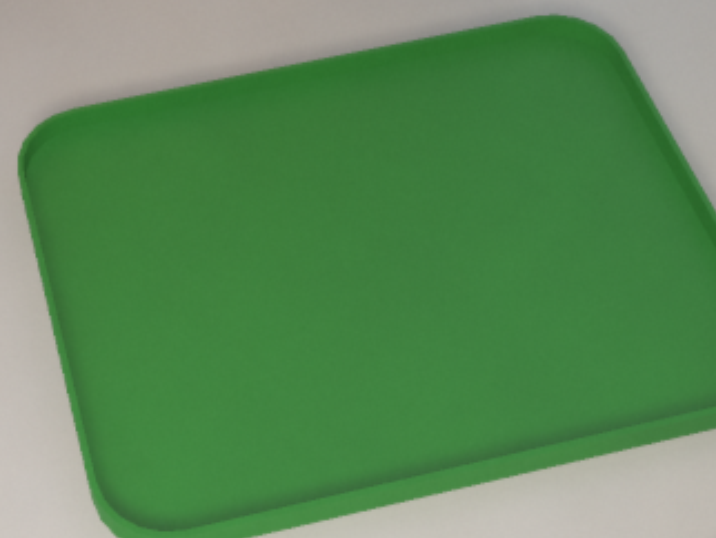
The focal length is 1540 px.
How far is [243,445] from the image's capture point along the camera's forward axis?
53.8 cm

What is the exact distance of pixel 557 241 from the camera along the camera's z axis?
599mm

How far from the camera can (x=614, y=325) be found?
1.897ft

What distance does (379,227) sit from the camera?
59.7 centimetres

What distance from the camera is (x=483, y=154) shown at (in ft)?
2.039

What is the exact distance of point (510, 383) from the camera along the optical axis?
56.1cm
